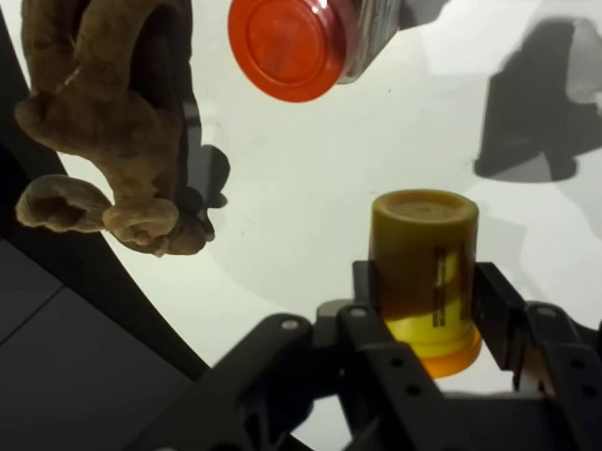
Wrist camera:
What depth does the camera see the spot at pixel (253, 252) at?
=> Measured from the camera, the spot at pixel (253, 252) is 15.7 inches away.
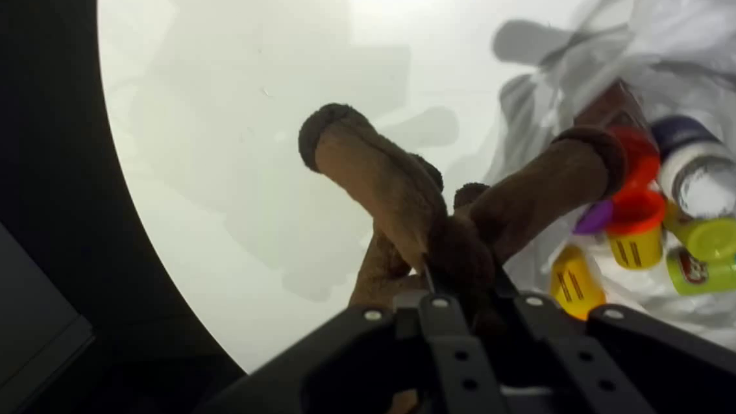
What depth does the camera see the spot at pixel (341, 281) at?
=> Measured from the camera, the spot at pixel (341, 281) is 22.3 inches away.
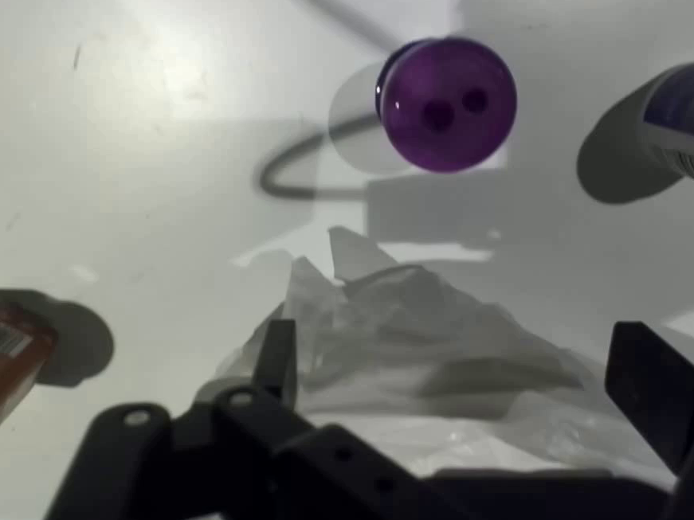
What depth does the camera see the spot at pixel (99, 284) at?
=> Measured from the camera, the spot at pixel (99, 284) is 11.1 inches away.
